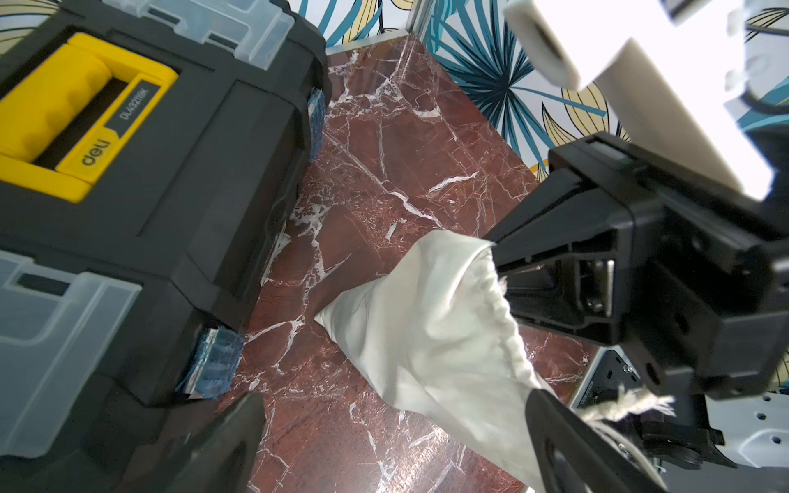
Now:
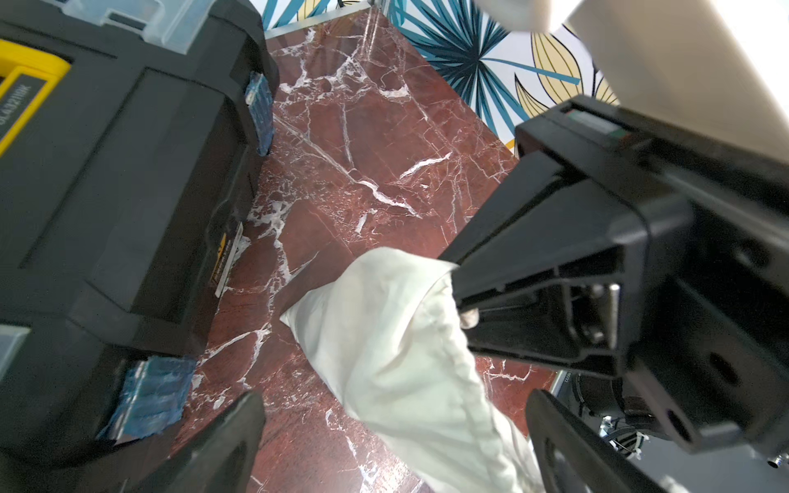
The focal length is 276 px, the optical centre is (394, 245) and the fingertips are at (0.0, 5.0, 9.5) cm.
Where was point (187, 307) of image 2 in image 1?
[247, 288]
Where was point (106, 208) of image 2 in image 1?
[201, 193]
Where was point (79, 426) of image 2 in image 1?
[167, 375]
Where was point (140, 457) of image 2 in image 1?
[201, 416]
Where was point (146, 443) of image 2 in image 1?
[206, 404]
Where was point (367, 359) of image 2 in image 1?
[422, 317]
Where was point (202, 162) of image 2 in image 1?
[272, 162]
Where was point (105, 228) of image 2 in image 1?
[200, 210]
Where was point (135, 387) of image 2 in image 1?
[206, 350]
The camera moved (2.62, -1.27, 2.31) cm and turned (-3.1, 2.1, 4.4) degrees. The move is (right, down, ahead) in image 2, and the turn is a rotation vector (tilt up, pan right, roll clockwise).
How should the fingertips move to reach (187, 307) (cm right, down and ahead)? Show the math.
Match in image 1: (247, 288)
Lens distortion: small
With the camera's turn undone = (247, 288) rotated by (3.1, -2.1, -4.4) degrees = (238, 285)
Parallax in x = 238 − 187 = 51 px
Pixels from centre = 238 − 394 = -156 px
Depth = (focal length × move right − pixels from centre × move ahead) ÷ parallax = (276 × 2.62 − (-156) × 2.31) ÷ 51 = (723.12 − (-360.36)) ÷ 51 = 1083.48 ÷ 51 = 21.2 cm
Right of the camera ≈ -15.9 cm
Down from the camera ≈ 4.5 cm
Offset = (right, down, depth) − fingertips = (-15.9, 4.5, 21.2) − (0.0, 5.0, 9.5) = (-15.9, -0.5, 11.7) cm
Between the fingers? no
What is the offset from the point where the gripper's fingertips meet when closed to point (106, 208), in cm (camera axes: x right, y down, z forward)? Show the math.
Match in image 1: (201, 193)
Lens distortion: small
With the camera's turn undone = (201, 193) rotated by (3.1, -2.1, -4.4) degrees = (179, 192)
Parallax in x = 179 − 106 = 73 px
Pixels from centre = 179 − 394 = -215 px
Depth = (focal length × move right − pixels from centre × move ahead) ÷ parallax = (276 × 2.62 − (-215) × 2.31) ÷ 73 = (723.12 − (-496.65)) ÷ 73 = 1219.77 ÷ 73 = 16.7 cm
Right of the camera = (x − centre x) × depth ÷ focal length = (106 − 394) × 16.7 ÷ 276 = -17.4 cm
Down from the camera = (y − centre y) × depth ÷ focal length = (208 − 245) × 16.7 ÷ 276 = -2.2 cm
Offset = (right, down, depth) − fingertips = (-17.4, -2.2, 16.7) − (0.0, 5.0, 9.5) = (-17.4, -7.2, 7.2) cm
Between the fingers? no
